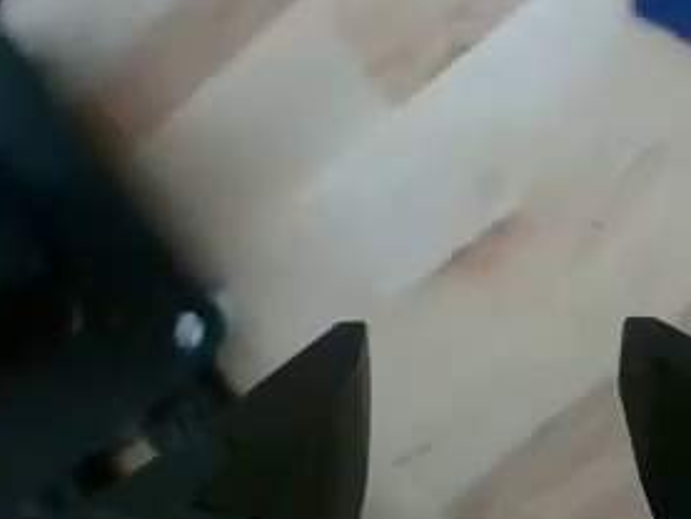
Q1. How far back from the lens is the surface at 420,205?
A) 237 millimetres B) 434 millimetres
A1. A

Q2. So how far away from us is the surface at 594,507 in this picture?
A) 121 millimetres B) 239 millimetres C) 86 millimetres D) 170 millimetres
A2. B

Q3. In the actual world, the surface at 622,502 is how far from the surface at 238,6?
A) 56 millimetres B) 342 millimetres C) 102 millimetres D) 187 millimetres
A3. D

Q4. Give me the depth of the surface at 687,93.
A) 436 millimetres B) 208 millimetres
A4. B

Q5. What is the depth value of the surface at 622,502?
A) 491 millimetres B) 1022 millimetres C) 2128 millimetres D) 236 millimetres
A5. D

